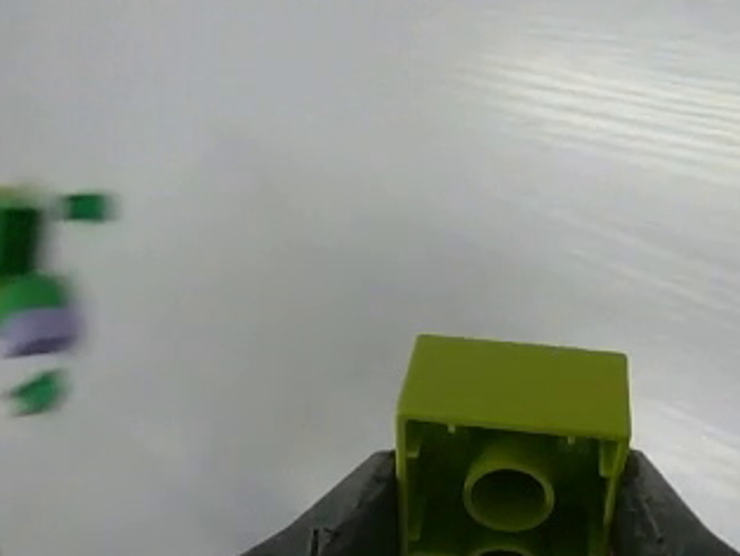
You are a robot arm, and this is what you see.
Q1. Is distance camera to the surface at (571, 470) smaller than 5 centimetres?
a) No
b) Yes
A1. a

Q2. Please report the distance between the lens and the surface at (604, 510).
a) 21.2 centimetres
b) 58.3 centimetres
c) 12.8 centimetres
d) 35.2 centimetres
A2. c

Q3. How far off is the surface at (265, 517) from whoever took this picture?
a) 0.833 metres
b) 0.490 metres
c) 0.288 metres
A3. b

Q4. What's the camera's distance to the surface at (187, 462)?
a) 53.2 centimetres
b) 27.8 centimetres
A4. a

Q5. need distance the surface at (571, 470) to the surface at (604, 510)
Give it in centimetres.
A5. 0.7 centimetres

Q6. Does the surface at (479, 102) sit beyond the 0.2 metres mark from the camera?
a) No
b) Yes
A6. b

